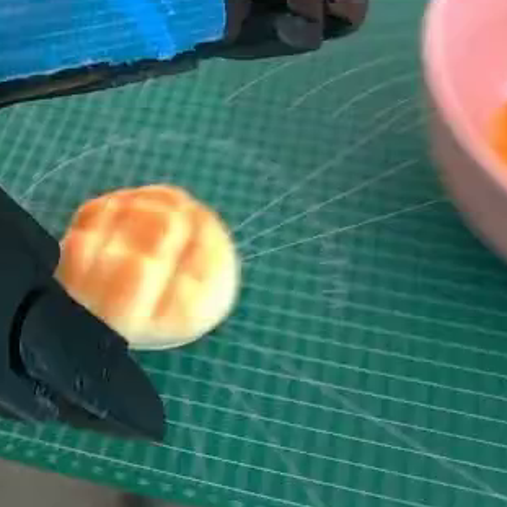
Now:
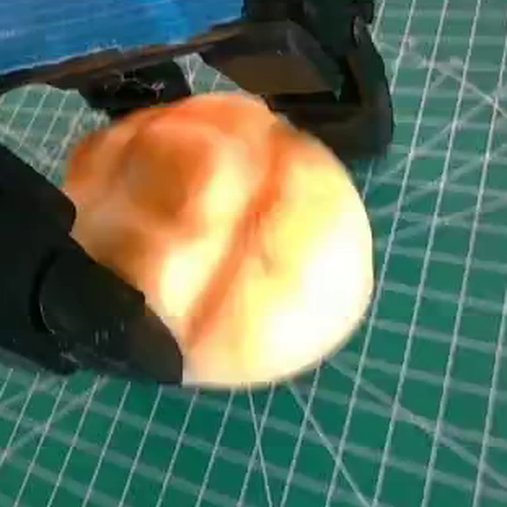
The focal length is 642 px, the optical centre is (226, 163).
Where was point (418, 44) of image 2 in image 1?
[256, 154]
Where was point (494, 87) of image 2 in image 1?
[295, 183]
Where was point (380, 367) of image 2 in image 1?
[237, 323]
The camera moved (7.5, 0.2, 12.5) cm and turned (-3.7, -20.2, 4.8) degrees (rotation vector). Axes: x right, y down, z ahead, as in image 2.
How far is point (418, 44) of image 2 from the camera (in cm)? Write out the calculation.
In image 1: (256, 154)
Lens distortion: small
Without the rotation = (256, 154) rotated by (3.7, 20.2, -4.8) degrees = (494, 97)
Disparity in x = 494 - 418 = 76 px
Pixels from centre = 494 - 226 = 268 px
Depth = (focal length * move right - pixels from centre * move ahead) / disparity = (642 * 7.5 - 268 * 12.5) / 76 = (4815 - 3350) / 76 = 1465 / 76 = 19.3 cm
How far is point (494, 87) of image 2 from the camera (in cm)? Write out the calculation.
In image 1: (295, 183)
Lens distortion: small
Without the rotation = (295, 183) rotated by (3.7, 20.2, -4.8) degrees = (543, 124)
Disparity in x = 543 - 494 = 49 px
Pixels from centre = 543 - 226 = 317 px
Depth = (focal length * move right - pixels from centre * move ahead) / disparity = (642 * 7.5 - 317 * 12.5) / 49 = (4815 - 3962.5) / 49 = 852.5 / 49 = 17.4 cm
